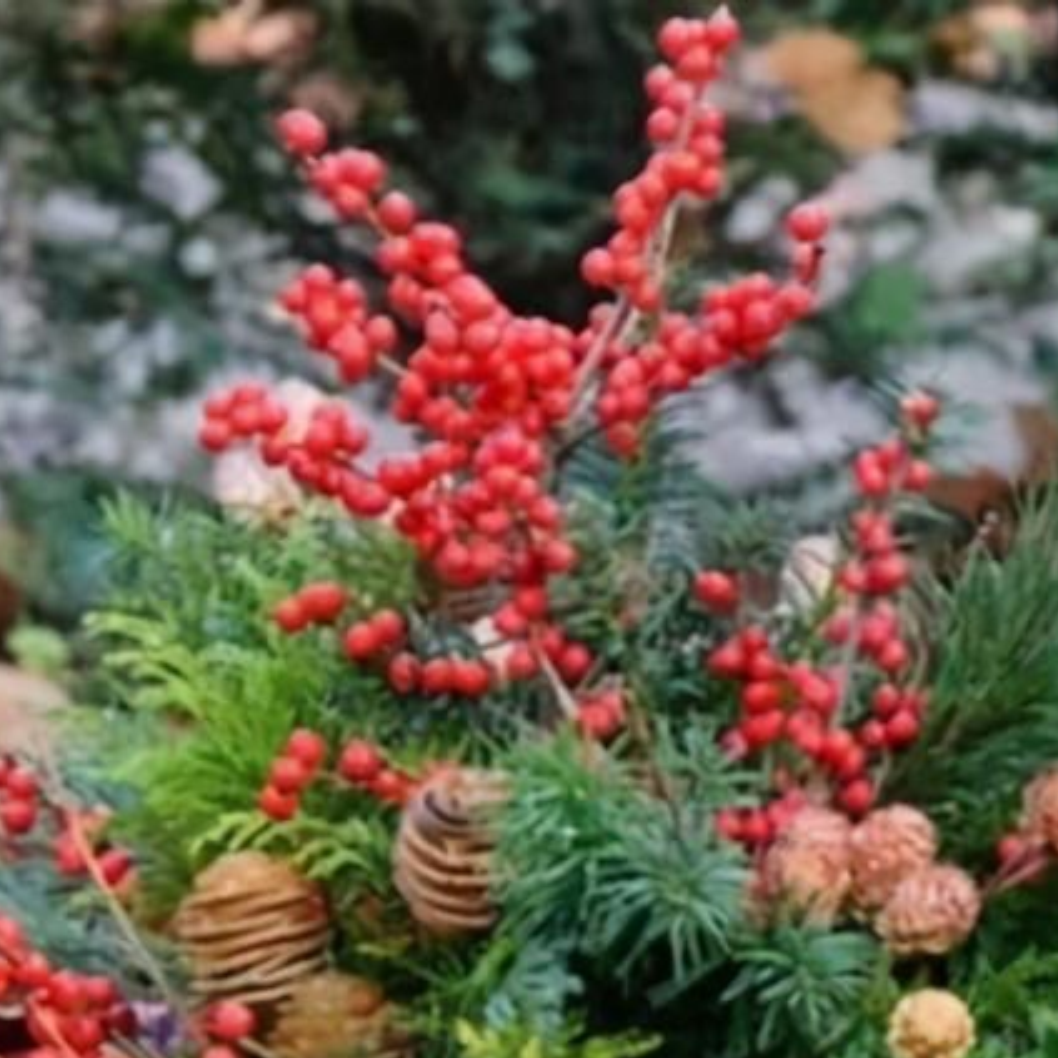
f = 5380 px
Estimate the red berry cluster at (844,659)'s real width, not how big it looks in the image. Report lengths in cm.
8.1 centimetres, roughly.

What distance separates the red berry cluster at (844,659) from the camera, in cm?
Approximately 176.4 centimetres.

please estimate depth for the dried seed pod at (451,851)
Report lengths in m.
Approximately 1.680 metres.

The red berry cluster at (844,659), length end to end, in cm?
15.4 centimetres end to end.

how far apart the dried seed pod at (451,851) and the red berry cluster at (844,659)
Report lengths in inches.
They're about 6.6 inches apart.

